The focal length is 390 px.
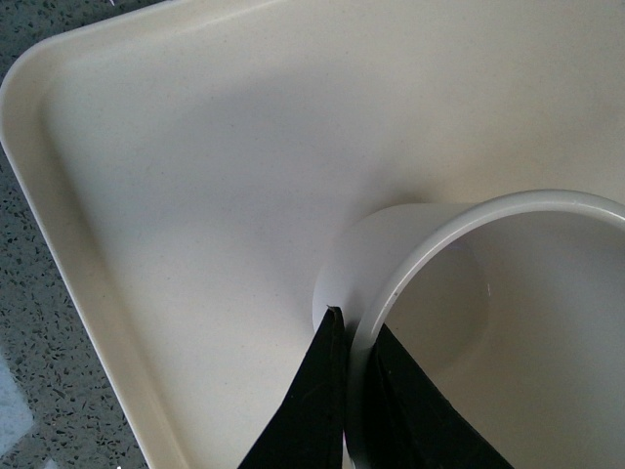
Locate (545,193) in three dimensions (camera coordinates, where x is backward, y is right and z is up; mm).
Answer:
(-78, 47, 9)

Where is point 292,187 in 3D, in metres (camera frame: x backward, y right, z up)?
(-0.172, -0.008, 0.024)

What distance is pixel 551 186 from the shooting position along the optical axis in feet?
0.61

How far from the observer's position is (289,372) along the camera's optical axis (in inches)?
6.86

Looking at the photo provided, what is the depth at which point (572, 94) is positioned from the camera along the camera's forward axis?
18.6cm

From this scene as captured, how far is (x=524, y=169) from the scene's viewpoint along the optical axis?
184mm

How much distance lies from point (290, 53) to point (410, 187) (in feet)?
0.26

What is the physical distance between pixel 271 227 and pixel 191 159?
4.5cm

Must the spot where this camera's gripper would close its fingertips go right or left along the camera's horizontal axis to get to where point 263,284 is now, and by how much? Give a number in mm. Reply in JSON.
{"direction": "left", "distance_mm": 30}

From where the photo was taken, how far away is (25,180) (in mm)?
148

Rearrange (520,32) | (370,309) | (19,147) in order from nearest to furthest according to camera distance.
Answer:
(370,309), (19,147), (520,32)

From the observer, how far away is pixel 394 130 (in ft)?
0.58

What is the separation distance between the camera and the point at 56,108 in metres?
0.16

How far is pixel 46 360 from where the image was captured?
163mm

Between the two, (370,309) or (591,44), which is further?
(591,44)

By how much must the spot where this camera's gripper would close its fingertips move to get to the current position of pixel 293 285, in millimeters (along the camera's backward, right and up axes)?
(-72, -17, 1)

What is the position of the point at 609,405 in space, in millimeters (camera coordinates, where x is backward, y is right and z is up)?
(-114, 88, -49)

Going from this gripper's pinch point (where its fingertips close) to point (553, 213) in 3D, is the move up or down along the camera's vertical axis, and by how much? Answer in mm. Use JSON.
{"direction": "up", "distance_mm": 28}

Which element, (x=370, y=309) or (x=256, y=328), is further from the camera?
(x=256, y=328)

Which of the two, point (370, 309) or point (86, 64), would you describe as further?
point (86, 64)

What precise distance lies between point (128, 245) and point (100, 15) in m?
0.10

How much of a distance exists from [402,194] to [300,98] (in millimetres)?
63

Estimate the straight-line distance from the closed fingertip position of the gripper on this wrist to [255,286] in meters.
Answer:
0.08

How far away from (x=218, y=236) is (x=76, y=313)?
0.07m

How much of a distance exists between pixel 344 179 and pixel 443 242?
0.10 metres

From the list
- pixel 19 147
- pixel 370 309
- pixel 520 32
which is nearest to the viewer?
pixel 370 309

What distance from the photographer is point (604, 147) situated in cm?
18.8
